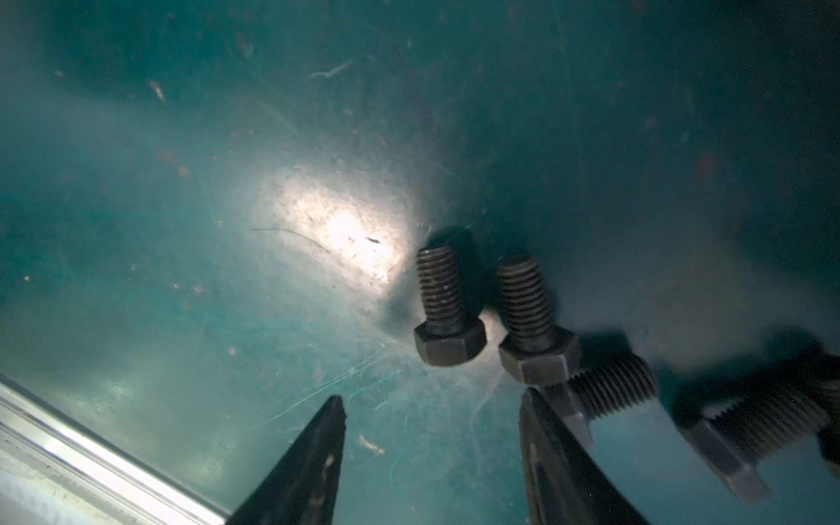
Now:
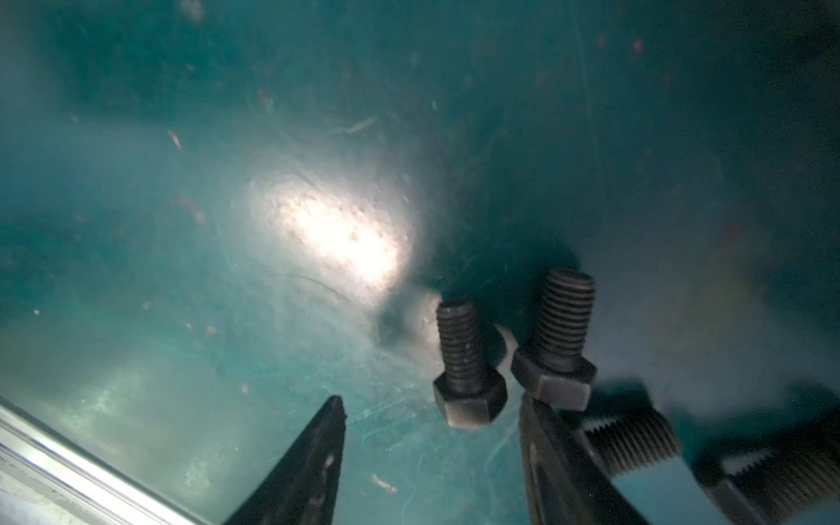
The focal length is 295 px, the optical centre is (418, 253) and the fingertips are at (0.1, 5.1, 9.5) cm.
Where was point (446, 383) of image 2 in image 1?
[425, 327]
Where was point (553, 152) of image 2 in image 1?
[526, 88]
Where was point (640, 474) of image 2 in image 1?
[619, 416]
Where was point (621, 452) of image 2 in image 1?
[601, 395]
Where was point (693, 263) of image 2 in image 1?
[668, 201]
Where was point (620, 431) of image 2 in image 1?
[600, 376]
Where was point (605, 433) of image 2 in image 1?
[585, 378]
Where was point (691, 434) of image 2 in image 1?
[670, 380]
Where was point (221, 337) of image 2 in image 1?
[207, 296]
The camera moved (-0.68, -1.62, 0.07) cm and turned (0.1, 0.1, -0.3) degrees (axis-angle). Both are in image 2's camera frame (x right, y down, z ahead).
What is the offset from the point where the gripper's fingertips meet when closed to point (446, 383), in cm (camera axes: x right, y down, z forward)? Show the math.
In image 1: (425, 327)
Lens distortion: small
Without the rotation = (425, 327) rotated by (-0.1, -0.1, 0.3) degrees = (424, 328)
Shift in y = 328 - 383 = -55 px
Pixels from centre = 328 - 253 = 75 px
Depth = (focal length * move down - pixels from centre * move ahead) / shift = (295 * (-1.62) - 75 * 0.07) / (-55) = (-477.9 - 5.25) / (-55) = -483.15 / (-55) = 8.8 cm
Right of the camera ~ 0.8 cm
Down from the camera ~ 3.6 cm
From the fingertips = (right, down, depth) - fingertips = (0.8, 3.6, 8.8) - (0.1, 5.1, 9.5) = (0.7, -1.5, -0.7) cm
Would the fingertips close on that exact spot? maybe
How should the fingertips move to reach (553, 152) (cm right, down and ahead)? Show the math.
In image 1: (526, 88)
Lens distortion: small
Without the rotation = (526, 88) rotated by (-0.1, -0.1, 0.3) degrees = (526, 89)
Shift in y = 89 - 152 = -63 px
Pixels from centre = 89 - 253 = -164 px
Depth = (focal length * move down - pixels from centre * move ahead) / shift = (295 * (-1.62) - (-164) * 0.07) / (-63) = (-477.9 - (-11.48)) / (-63) = -466.42 / (-63) = 7.4 cm
Right of the camera = (x - centre x) * depth / focal length = (553 - 418) * 7.4 / 295 = 3.4 cm
Down from the camera = (y - centre y) * depth / focal length = (152 - 253) * 7.4 / 295 = -2.5 cm
From the fingertips = (right, down, depth) - fingertips = (3.4, -2.5, 7.4) - (0.1, 5.1, 9.5) = (3.3, -7.6, -2.1) cm
Would the fingertips close on that exact spot? no
